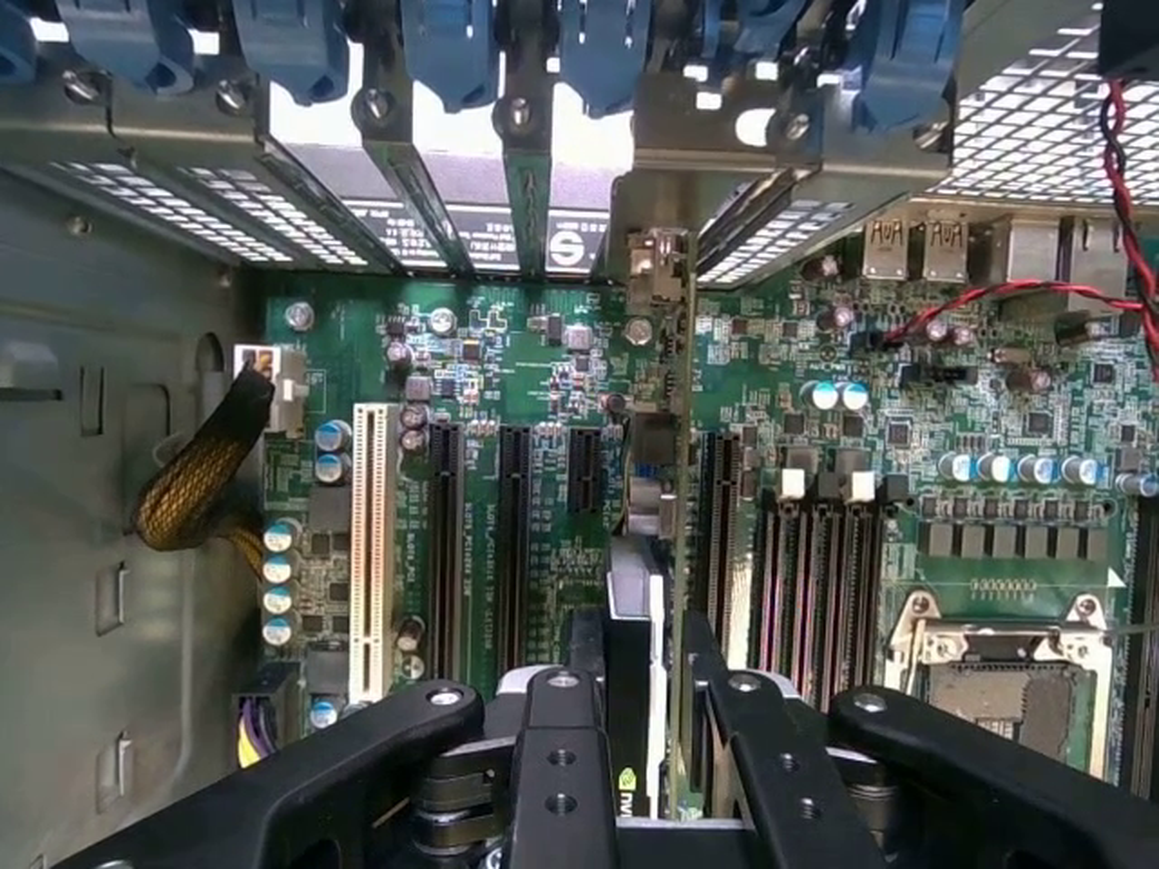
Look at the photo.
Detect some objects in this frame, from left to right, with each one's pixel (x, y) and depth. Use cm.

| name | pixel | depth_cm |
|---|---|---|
| blue plastic clip | [147, 44] | 8.9 |
| black braided cable | [191, 502] | 14.7 |
| white power connector | [285, 368] | 19.3 |
| blue plastic clip | [301, 46] | 8.9 |
| white PCI slot | [375, 448] | 20.1 |
| black PCIe slot | [446, 449] | 21.2 |
| blue plastic clip | [451, 47] | 9.0 |
| black PCIe slot | [511, 529] | 21.5 |
| black PCIe slot | [585, 448] | 21.4 |
| blue plastic clip | [603, 44] | 9.1 |
| black PCIe slot | [718, 506] | 21.5 |
| black PCIe slot | [817, 580] | 22.0 |
| blue plastic clip | [902, 55] | 9.2 |
| green motherboard | [953, 522] | 22.1 |

